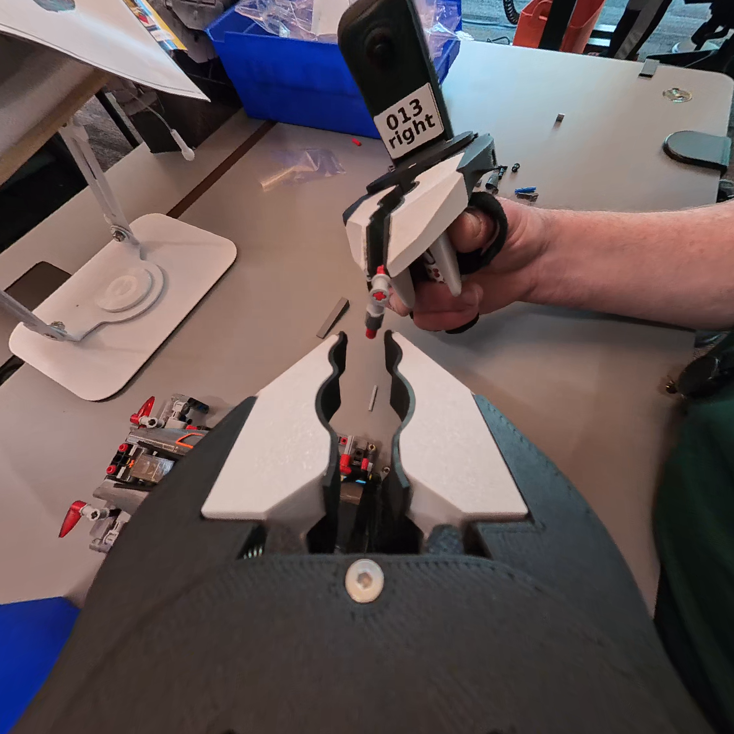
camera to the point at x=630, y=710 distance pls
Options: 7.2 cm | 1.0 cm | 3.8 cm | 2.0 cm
3.8 cm
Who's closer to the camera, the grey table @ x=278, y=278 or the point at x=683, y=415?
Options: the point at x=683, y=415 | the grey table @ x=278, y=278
the point at x=683, y=415
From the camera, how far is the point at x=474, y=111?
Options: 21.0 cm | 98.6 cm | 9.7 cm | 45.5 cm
45.5 cm
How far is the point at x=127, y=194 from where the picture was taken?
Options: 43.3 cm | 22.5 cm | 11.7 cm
43.3 cm
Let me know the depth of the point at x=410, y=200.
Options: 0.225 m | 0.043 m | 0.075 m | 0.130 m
0.130 m
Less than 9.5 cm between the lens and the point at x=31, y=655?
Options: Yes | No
No
